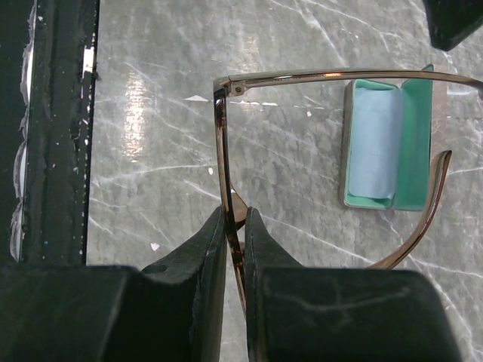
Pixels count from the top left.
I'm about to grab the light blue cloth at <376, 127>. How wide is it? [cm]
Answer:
6.1 centimetres
